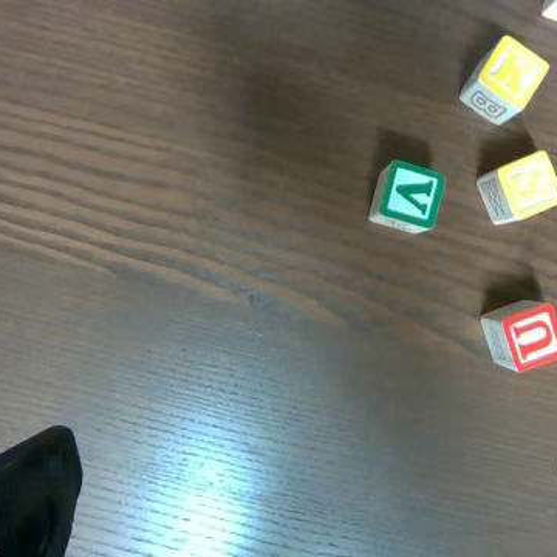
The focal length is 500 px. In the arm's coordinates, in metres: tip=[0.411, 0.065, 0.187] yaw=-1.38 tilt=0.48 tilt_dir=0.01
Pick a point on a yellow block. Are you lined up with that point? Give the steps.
Yellow block: pixel (515, 70)
Spot straight below the gripper: (283, 344)
Gap right in the picture: about 0.121 m
Gap up in the picture: about 0.150 m
Picture right, in the arm's axes = (cos(yaw), sin(yaw)) = (cos(-1.38), sin(-1.38)) = (0.190, -0.982)
Picture up, in the arm's axes = (-sin(yaw), cos(yaw)) = (0.982, 0.190)
Move = gap right * picture right + gap up * picture up = 0.121 * (0.190, -0.982) + 0.150 * (0.982, 0.190) = (0.170, -0.090) m
Goal = tip + move = (0.411, 0.065) + (0.170, -0.090) = (0.581, -0.025) m
Distance to move = sqrt(0.170^2 + (-0.090)^2) = 0.192 m
Lined up (within 0.02 m)? 0.192 >= 0.02, so no
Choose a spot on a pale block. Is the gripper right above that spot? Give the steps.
Pale block: pixel (409, 194)
Spot straight below the gripper: (283, 344)
Gap right in the picture: about 0.064 m
Gap up in the picture: about 0.082 m
Picture right, in the arm's axes = (cos(yaw), sin(yaw)) = (cos(-1.38), sin(-1.38)) = (0.190, -0.982)
Picture up, in the arm's axes = (-sin(yaw), cos(yaw)) = (0.982, 0.190)
Move = gap right * picture right + gap up * picture up = 0.064 * (0.190, -0.982) + 0.082 * (0.982, 0.190) = (0.093, -0.047) m
Goal = tip + move = (0.411, 0.065) + (0.093, -0.047) = (0.504, 0.018) m
Distance to move = sqrt(0.093^2 + (-0.047)^2) = 0.104 m
Lined up (within 0.02 m)? 0.104 >= 0.02, so no
